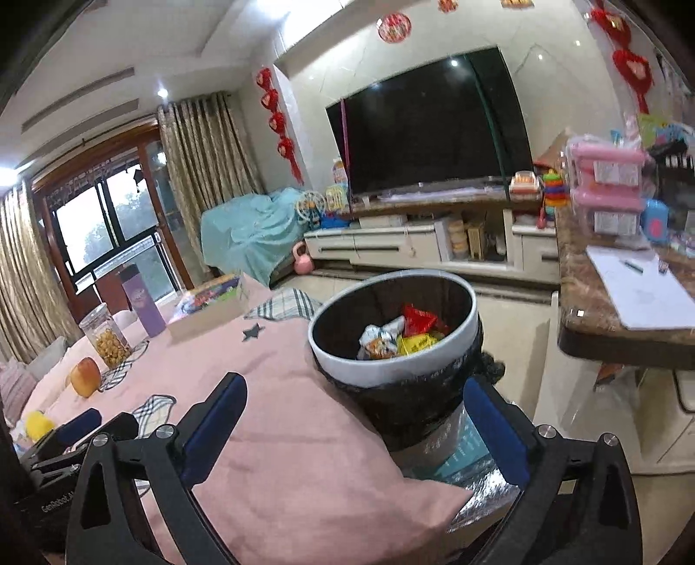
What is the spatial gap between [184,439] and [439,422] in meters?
0.246

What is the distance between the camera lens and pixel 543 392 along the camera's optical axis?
0.514 m

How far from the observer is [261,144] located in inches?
97.63

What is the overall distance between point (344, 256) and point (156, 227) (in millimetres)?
3328

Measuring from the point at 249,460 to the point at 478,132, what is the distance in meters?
1.440

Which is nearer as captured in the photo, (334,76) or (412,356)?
(412,356)

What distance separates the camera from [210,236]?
2.251 m

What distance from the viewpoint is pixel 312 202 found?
2.048 metres

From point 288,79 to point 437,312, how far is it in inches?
101.17

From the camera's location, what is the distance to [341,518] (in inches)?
5.45

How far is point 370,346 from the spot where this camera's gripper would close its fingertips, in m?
0.197

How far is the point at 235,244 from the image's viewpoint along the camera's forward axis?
202.3cm

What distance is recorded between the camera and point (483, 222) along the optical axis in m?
1.248

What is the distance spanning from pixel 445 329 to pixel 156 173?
322.7 centimetres

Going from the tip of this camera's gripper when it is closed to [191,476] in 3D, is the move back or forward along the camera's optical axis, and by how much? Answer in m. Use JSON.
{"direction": "back", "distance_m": 0.073}

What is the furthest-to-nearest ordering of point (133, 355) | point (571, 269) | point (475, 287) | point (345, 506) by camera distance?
1. point (475, 287)
2. point (133, 355)
3. point (571, 269)
4. point (345, 506)

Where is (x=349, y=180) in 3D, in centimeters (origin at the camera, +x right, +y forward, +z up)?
(-2.7, 159.8, 75.6)

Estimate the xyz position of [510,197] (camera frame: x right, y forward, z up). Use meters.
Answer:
(0.711, 0.995, 0.455)

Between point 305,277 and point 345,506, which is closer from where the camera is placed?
point 345,506

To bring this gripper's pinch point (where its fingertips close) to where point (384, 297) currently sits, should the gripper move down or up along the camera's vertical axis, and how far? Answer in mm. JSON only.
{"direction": "up", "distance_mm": 38}

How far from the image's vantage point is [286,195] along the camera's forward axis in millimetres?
2139

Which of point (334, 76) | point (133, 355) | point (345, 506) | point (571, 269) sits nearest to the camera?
point (345, 506)

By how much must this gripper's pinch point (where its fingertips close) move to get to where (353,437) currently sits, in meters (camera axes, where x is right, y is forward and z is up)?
(-0.001, 0.078, -0.082)

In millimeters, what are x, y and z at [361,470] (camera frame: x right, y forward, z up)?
(6, 174, -131)

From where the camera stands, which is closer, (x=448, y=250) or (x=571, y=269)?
(x=571, y=269)

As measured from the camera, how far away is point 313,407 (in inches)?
9.54

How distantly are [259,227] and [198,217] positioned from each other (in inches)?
36.16
